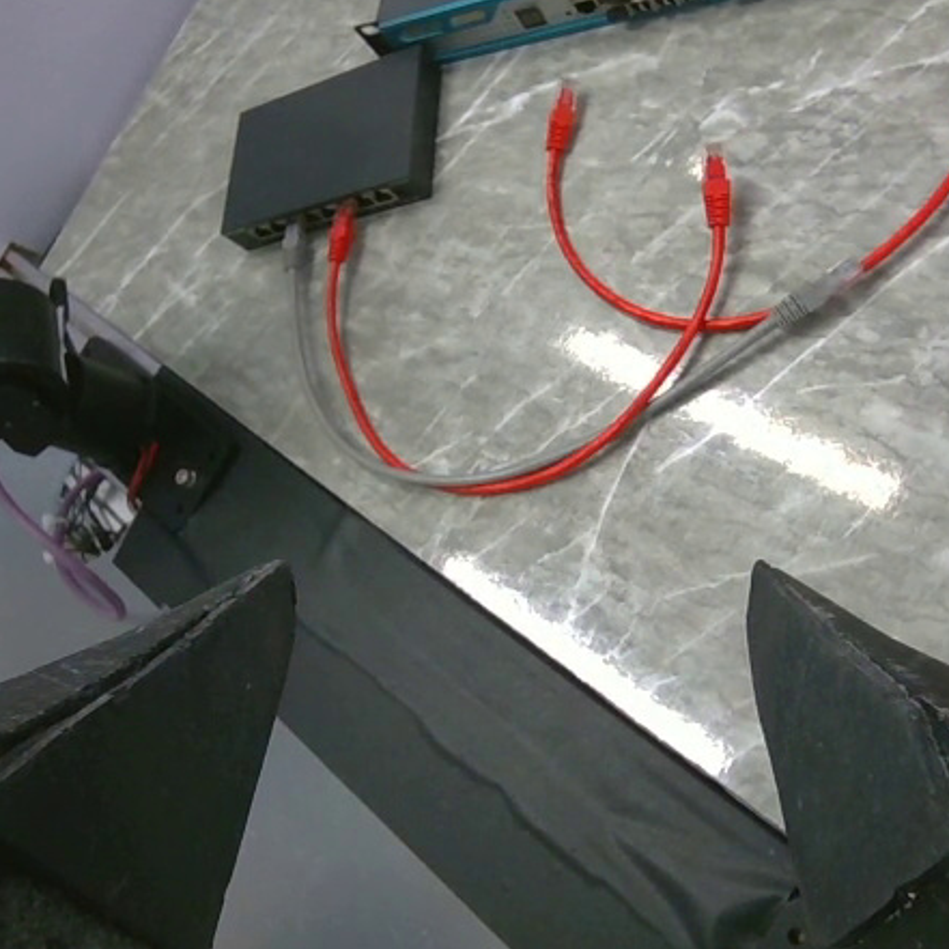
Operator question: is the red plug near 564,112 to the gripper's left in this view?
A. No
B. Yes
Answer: A.
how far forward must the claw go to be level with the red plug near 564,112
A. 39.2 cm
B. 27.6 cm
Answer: A.
